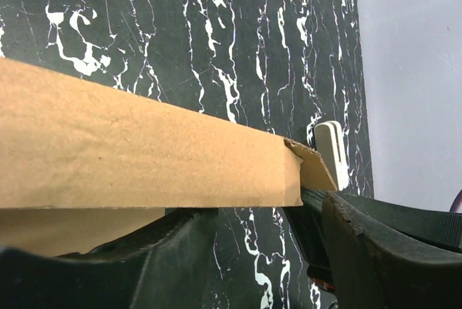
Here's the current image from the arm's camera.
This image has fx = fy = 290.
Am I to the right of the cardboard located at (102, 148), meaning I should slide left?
yes

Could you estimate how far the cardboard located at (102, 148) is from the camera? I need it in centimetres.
Around 7.4cm.

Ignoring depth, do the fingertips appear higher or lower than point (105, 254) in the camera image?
Higher.

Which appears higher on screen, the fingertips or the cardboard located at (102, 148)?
The cardboard located at (102, 148).

